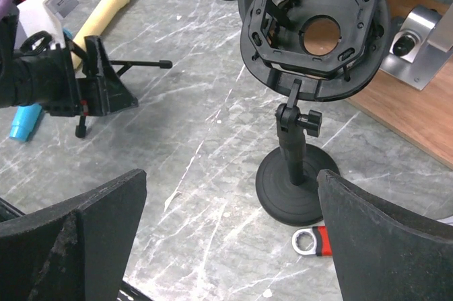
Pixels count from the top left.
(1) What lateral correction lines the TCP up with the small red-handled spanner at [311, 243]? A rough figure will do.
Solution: About 9 centimetres to the right, I think.
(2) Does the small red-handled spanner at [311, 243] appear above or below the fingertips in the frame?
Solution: The small red-handled spanner at [311, 243] appears below the fingertips in the frame.
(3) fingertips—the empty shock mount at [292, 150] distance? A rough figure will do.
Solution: That's about 12 centimetres.
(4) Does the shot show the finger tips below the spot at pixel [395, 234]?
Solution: No.
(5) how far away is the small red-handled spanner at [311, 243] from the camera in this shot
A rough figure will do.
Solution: The depth is 35 centimetres.
